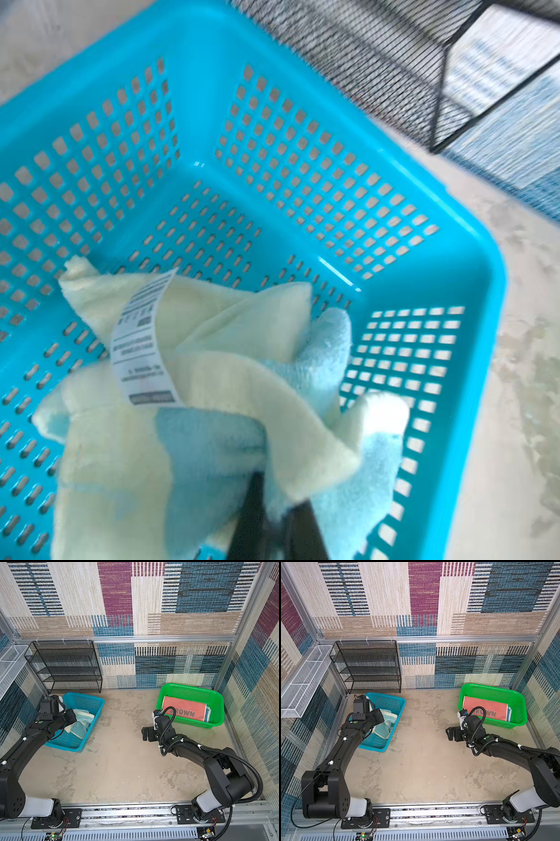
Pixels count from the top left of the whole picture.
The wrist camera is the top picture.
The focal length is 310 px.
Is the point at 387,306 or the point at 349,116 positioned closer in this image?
the point at 349,116

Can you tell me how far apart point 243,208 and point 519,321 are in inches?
12.83

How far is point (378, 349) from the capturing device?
24.3 centimetres

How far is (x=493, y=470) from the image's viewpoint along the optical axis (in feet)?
0.96

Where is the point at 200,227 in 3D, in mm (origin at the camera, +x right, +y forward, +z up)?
(-64, 251, 40)

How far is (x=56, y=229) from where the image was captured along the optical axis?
17.4cm

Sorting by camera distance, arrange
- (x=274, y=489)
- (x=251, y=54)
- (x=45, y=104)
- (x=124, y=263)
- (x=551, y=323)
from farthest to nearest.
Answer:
1. (x=551, y=323)
2. (x=124, y=263)
3. (x=251, y=54)
4. (x=45, y=104)
5. (x=274, y=489)

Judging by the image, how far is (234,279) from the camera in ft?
0.82

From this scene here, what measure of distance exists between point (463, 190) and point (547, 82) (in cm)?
11.8

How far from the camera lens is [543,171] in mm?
401

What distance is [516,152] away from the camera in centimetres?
38.7

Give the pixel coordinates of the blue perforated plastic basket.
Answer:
(478, 301)

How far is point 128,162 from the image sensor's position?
20.7 centimetres

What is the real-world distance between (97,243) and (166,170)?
2.81 inches

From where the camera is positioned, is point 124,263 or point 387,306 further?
point 387,306

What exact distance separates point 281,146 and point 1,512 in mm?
273

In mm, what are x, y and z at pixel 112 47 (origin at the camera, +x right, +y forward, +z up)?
(-83, 152, 108)

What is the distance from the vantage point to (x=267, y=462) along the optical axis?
0.255ft
